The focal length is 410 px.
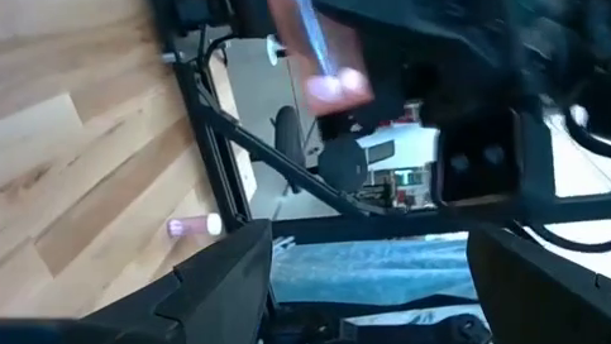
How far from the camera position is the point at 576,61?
0.164 m

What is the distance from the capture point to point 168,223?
1.760 ft

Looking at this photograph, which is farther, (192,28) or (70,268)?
(192,28)

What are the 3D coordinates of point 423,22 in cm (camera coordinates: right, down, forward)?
(4.7, -5.9, 15.7)

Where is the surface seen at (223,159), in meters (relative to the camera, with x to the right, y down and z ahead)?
(-0.132, -0.020, 0.684)

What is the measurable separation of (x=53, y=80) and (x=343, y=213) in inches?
16.21

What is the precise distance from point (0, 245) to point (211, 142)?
344 mm

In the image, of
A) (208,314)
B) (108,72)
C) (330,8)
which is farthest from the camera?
(108,72)

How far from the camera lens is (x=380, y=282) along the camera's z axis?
2.992 m

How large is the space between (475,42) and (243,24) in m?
0.439

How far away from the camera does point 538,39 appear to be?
165 millimetres

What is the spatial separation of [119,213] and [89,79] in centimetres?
13.9

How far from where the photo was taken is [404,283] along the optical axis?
2944 mm

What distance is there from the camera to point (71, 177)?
1.274 ft

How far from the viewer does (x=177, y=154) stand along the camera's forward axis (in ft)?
1.886

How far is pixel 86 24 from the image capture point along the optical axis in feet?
1.397

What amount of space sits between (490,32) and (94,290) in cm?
40.1

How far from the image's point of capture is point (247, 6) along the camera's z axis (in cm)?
53.0

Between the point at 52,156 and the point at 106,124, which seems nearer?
the point at 52,156

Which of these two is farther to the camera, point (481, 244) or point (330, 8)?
point (330, 8)

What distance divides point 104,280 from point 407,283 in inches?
109.80

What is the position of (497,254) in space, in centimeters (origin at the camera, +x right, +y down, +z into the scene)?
(4.3, 1.8, 8.7)

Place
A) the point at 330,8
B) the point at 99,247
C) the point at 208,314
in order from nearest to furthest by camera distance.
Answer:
the point at 208,314 → the point at 330,8 → the point at 99,247
